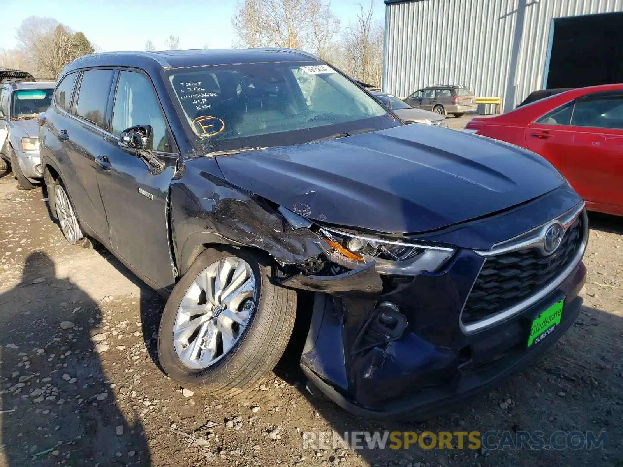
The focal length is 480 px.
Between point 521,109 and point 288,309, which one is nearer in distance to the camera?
point 288,309

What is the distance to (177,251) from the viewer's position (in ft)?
9.40

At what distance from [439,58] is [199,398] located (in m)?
23.4

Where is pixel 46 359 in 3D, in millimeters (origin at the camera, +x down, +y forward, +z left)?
(838, 3215, 1766)

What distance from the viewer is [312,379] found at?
85.7 inches

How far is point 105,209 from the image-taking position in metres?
3.75

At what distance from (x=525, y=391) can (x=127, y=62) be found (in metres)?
3.42

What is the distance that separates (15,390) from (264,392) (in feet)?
5.00

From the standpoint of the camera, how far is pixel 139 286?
430cm

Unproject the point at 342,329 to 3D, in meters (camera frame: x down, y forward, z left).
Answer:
(0.41, 2.07, -0.13)

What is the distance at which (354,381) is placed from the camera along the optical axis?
6.63ft

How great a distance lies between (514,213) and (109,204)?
284 centimetres

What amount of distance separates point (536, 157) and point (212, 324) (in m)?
2.11

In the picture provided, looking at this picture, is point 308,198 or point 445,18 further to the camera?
point 445,18

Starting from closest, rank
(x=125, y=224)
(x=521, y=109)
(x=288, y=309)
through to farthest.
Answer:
(x=288, y=309) < (x=125, y=224) < (x=521, y=109)

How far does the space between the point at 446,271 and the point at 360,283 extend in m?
0.34

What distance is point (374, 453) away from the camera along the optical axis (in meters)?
2.28

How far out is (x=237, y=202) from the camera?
237 centimetres

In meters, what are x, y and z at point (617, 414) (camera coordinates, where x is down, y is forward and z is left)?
(0.91, 2.43, -1.54)

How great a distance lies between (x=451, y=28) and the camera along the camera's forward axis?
73.0ft

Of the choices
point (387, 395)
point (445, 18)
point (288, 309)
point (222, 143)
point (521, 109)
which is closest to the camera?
point (387, 395)

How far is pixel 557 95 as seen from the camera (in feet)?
17.6

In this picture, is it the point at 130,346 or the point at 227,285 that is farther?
the point at 130,346
